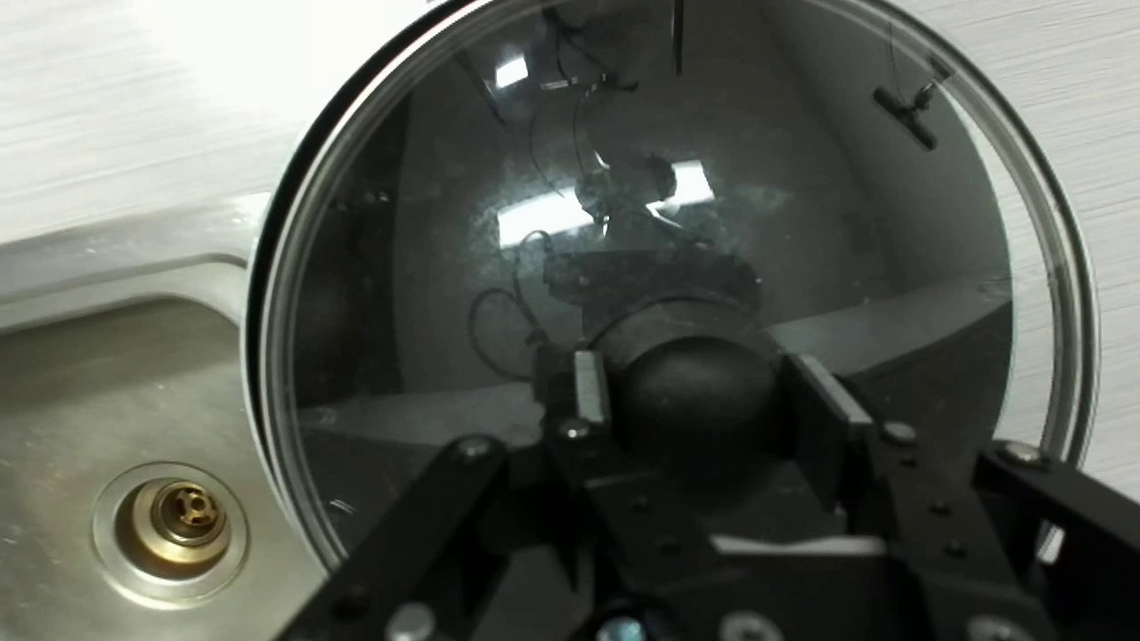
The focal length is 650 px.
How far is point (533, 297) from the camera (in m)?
0.205
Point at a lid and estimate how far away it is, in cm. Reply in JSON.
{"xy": [623, 174], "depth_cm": 20.1}
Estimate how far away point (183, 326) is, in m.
0.473
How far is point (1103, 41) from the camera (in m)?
0.312
